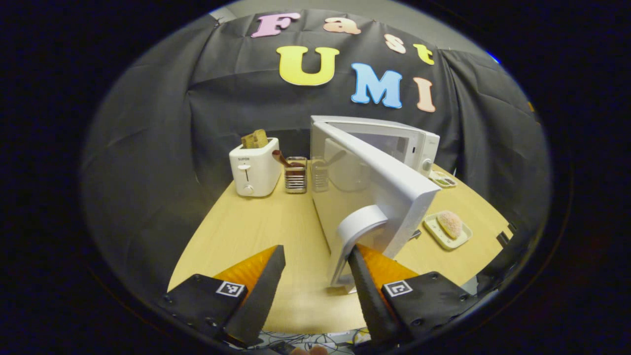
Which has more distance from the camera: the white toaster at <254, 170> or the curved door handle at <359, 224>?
the white toaster

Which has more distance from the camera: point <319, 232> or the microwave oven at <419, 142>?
the microwave oven at <419, 142>

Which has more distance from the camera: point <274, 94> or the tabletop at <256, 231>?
point <274, 94>

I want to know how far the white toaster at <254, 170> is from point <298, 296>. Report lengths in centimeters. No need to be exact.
40 cm

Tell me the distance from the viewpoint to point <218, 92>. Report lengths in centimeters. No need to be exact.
59 cm

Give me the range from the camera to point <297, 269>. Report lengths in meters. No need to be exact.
0.27 m

